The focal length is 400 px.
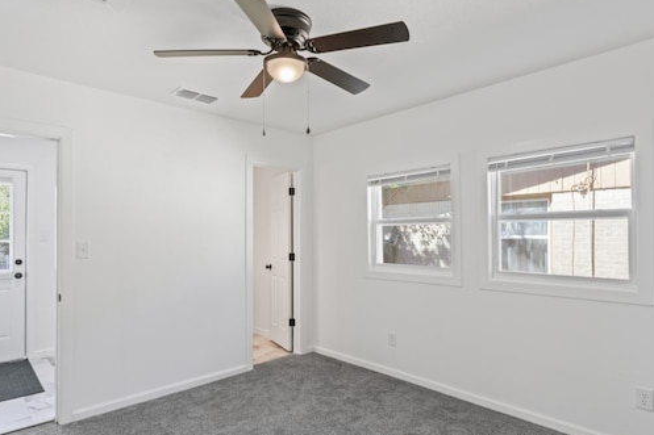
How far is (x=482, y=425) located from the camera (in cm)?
280

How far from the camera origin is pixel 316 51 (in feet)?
6.46

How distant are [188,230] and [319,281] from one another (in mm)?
1611

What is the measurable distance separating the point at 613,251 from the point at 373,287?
2.01 meters

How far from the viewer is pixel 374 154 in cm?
400

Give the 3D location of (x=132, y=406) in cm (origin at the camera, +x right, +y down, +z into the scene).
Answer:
(-154, 149, 312)

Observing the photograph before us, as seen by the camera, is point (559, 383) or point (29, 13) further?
point (559, 383)

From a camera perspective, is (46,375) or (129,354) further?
(46,375)

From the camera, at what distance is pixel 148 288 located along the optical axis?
3321 millimetres

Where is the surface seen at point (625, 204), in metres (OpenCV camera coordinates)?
(1.89, -0.08, 2.58)

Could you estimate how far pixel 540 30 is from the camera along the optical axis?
2.32 metres

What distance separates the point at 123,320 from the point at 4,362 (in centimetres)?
218

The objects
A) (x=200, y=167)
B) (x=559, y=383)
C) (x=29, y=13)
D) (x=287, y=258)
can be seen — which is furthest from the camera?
(x=287, y=258)

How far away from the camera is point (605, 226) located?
8.73 feet

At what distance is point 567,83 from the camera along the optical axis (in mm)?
2756

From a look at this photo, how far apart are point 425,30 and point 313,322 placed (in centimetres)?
327

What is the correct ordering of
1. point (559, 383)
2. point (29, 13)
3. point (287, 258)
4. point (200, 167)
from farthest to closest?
point (287, 258) > point (200, 167) > point (559, 383) > point (29, 13)

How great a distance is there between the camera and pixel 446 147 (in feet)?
11.2

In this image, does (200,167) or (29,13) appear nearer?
(29,13)

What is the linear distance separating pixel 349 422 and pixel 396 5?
2.66 m

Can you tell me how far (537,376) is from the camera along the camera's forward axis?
2.84 m

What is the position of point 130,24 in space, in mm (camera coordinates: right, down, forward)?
(-1050, -1032, 2189)

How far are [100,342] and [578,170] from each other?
3691 millimetres
